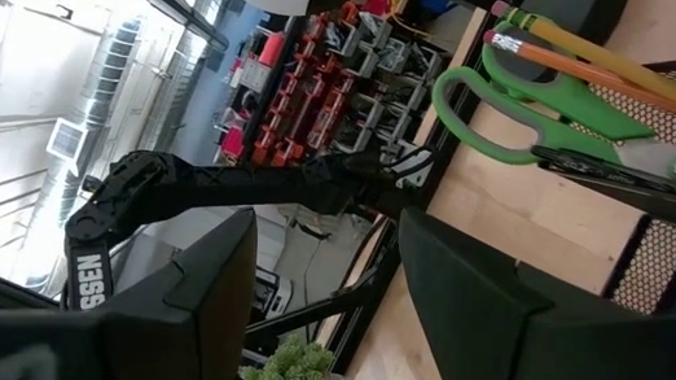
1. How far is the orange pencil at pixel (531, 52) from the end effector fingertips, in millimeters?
roughly 165 mm
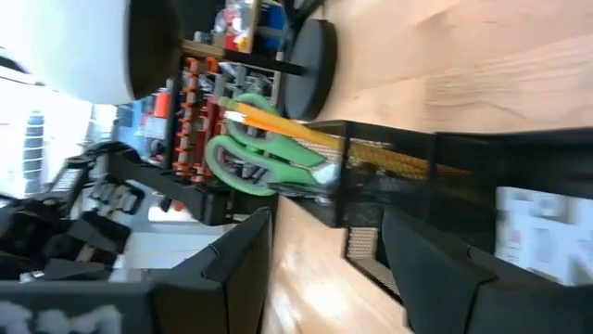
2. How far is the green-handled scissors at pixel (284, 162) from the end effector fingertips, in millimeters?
roughly 122 mm
